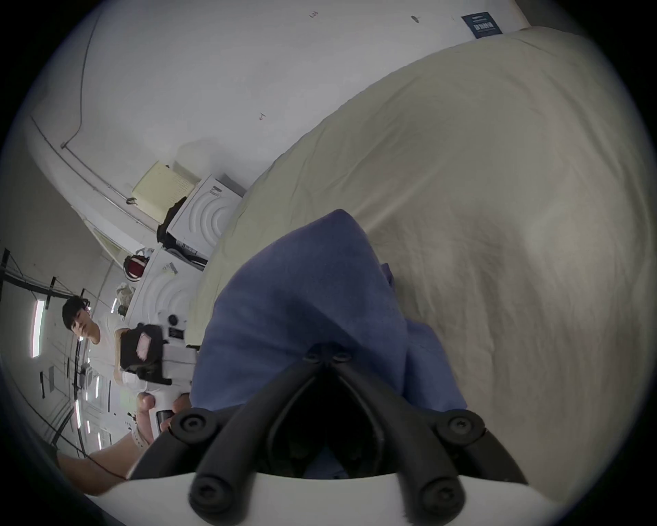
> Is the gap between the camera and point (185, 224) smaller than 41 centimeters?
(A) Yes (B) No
(B) No
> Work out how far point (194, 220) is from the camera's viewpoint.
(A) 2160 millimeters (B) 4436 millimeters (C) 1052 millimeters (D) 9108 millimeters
(C) 1052 millimeters
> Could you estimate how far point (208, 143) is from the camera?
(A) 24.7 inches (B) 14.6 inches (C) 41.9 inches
(C) 41.9 inches
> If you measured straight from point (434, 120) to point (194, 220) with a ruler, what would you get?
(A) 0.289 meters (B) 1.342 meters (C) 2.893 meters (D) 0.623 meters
(B) 1.342 meters
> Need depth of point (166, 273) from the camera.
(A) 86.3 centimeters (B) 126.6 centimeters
(A) 86.3 centimeters
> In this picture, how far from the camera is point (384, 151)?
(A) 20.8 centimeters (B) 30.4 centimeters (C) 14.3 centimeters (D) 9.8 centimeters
(A) 20.8 centimeters
